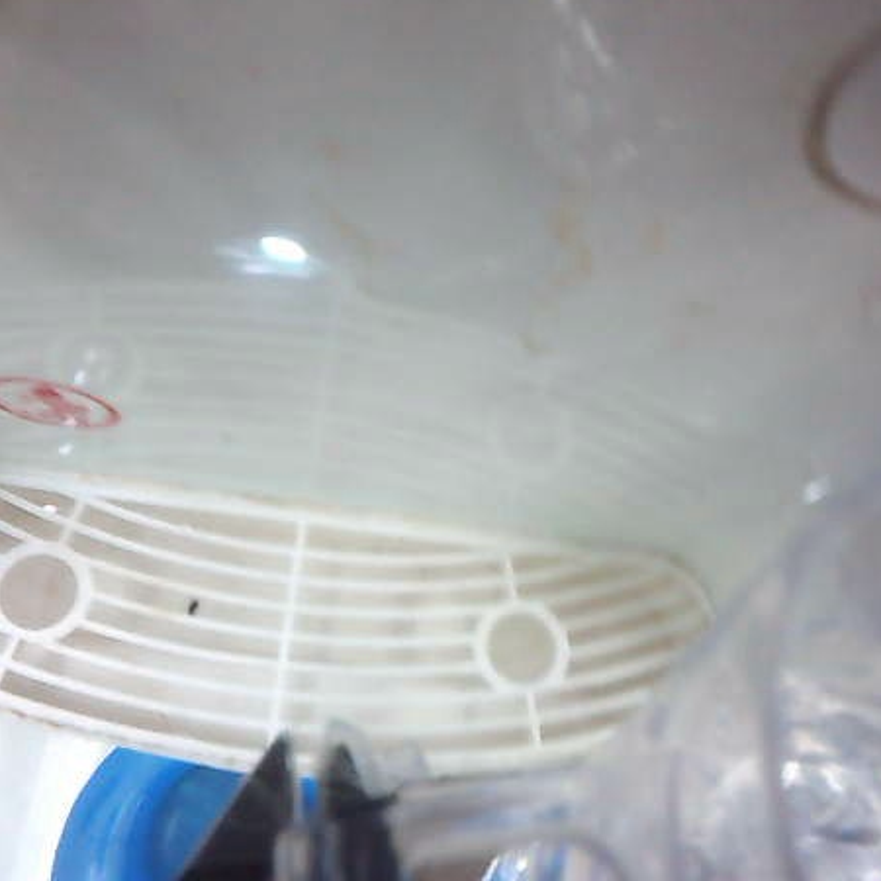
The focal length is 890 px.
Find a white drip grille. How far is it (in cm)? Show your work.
Position in the image: (183, 625)
Edge pixels: (224, 763), (260, 501)
Span in pixels = sqrt((260 - 224)**2 + (763 - 501)**2) = 264 px
True span ~ 6.2 cm
Depth = focal length * true span / span in pixels = 890 * 6.2 / 264 = 20.9 cm
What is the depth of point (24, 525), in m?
0.22
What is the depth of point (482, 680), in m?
0.22
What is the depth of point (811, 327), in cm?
12.0
